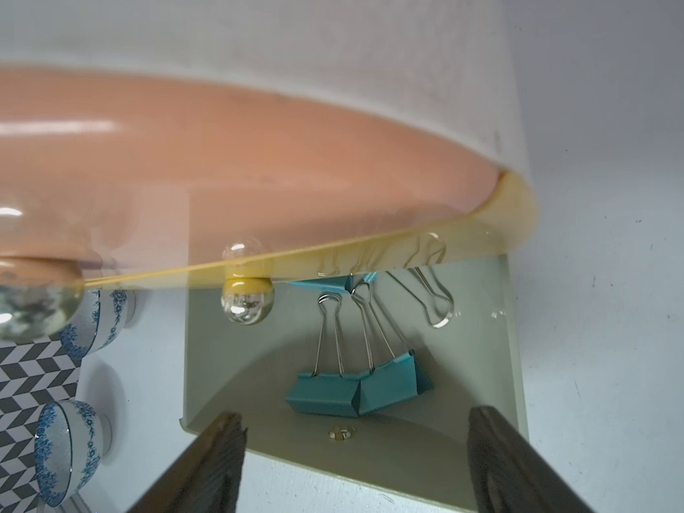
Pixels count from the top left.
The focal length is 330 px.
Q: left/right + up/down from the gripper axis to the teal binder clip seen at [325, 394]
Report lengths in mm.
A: Go 3 millimeters to the left and 107 millimeters down.
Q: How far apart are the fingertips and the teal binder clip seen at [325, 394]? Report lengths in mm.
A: 141 millimeters from the fingertips.
